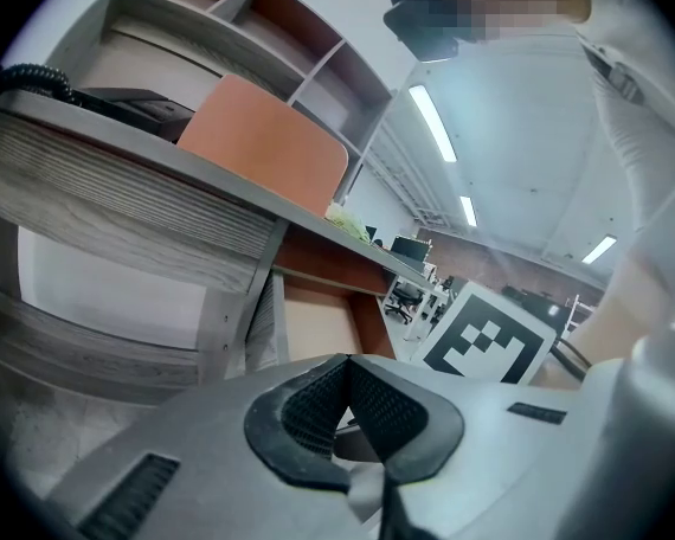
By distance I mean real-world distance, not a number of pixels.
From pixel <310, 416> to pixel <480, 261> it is 5.29 metres.
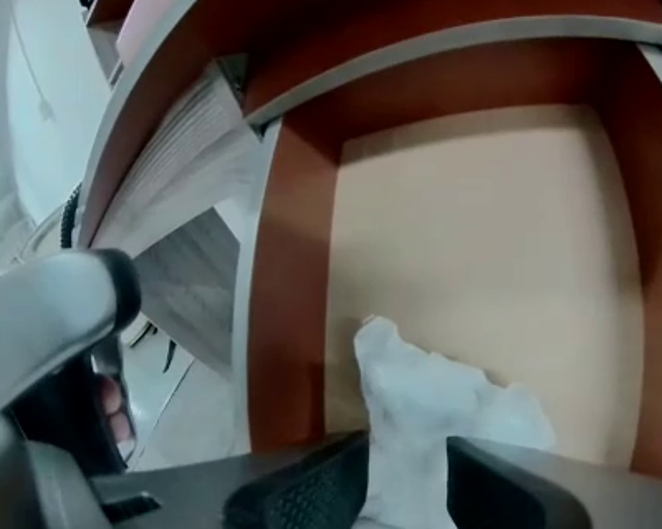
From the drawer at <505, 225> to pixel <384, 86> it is 0.11 metres.
